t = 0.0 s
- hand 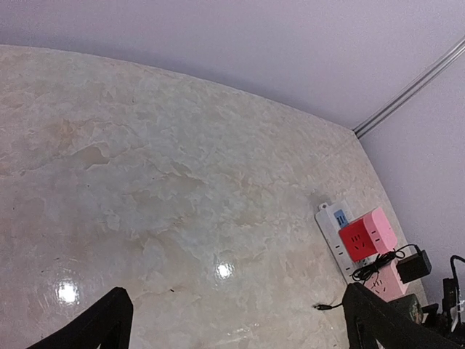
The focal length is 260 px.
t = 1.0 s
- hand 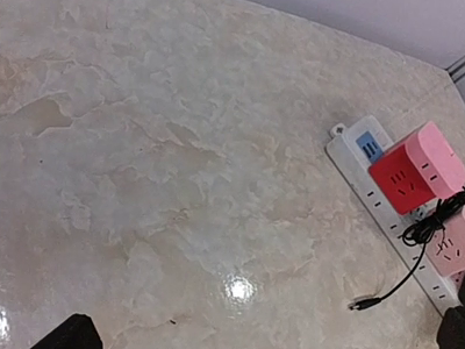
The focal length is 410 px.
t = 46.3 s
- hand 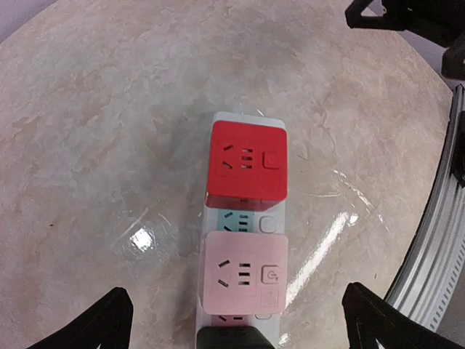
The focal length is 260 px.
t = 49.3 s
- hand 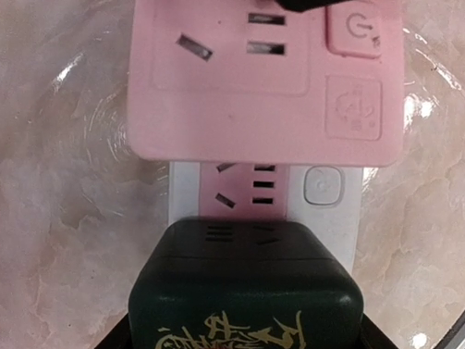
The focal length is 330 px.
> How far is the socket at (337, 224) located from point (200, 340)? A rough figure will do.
7 centimeters
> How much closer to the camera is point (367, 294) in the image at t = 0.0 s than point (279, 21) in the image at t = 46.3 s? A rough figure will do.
29 centimeters
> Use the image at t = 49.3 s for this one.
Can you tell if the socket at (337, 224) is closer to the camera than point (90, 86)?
Yes
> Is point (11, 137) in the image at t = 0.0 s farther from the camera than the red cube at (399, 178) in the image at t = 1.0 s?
No
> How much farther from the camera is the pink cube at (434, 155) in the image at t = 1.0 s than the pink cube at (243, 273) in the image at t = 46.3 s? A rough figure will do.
16 centimeters
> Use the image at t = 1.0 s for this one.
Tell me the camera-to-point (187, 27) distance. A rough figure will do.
39 centimeters
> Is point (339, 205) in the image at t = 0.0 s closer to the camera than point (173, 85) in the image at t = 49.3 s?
No
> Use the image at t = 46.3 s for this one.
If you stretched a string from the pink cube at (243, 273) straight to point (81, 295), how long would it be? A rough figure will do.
18 centimeters
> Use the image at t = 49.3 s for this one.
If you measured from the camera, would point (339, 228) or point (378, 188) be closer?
Point (339, 228)
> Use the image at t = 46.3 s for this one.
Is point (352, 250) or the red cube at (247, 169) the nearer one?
The red cube at (247, 169)
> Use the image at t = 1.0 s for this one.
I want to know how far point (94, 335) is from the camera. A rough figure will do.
10 centimeters
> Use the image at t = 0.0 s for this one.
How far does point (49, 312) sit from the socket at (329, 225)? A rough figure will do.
40 centimeters
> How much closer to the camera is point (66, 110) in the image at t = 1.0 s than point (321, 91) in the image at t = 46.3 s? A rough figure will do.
5 centimeters
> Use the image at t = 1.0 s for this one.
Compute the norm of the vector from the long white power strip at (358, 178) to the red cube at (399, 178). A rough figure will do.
5 centimeters
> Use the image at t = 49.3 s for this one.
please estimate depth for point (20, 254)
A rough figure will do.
15 centimeters
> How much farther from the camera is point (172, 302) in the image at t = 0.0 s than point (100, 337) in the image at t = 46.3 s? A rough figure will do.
15 centimeters
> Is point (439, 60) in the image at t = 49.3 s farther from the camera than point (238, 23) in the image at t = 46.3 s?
No
